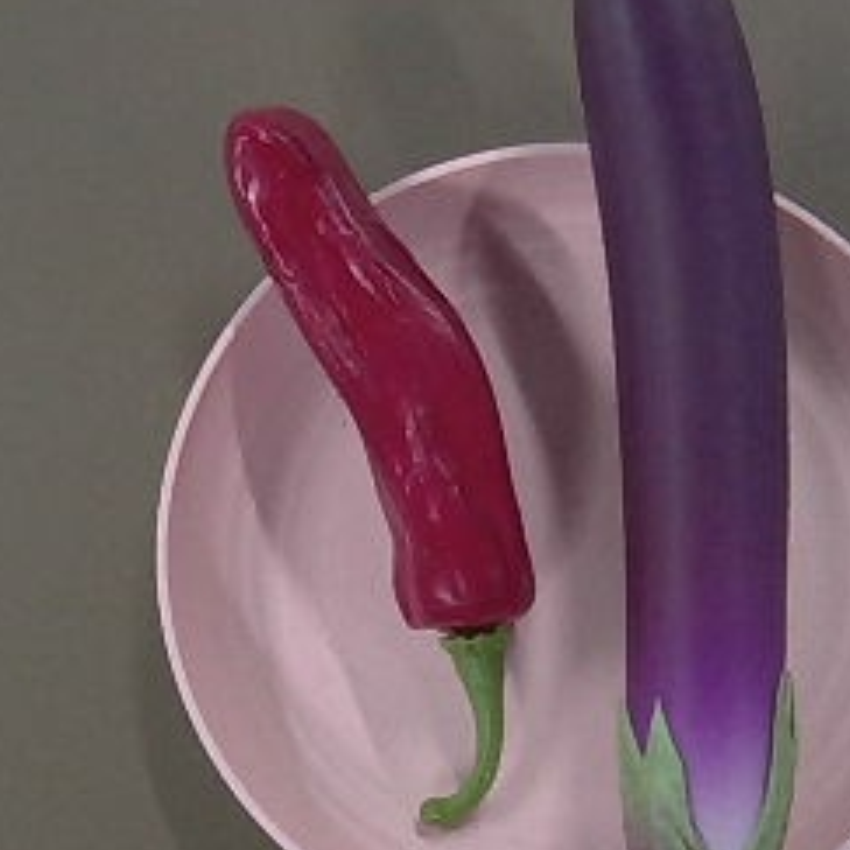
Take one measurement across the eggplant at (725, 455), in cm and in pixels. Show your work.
Actual size ≈ 3.7 cm
Opposite edges: (622, 462), (789, 452)
Size in the image = √((789 − 622)² + (462 − 452)²) = 167 px
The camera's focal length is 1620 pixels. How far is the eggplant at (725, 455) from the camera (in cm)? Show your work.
Distance from the camera = focal length × actual size ÷ size in the image = 1620 × 3.7 ÷ 167 = 35.9 cm
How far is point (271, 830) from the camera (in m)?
0.39
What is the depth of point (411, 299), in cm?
38.0
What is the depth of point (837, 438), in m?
0.41
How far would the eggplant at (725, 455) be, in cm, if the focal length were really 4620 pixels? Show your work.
Distance from the camera = focal length × actual size ÷ size in the image = 4620 × 3.7 ÷ 167 = 102.4 cm
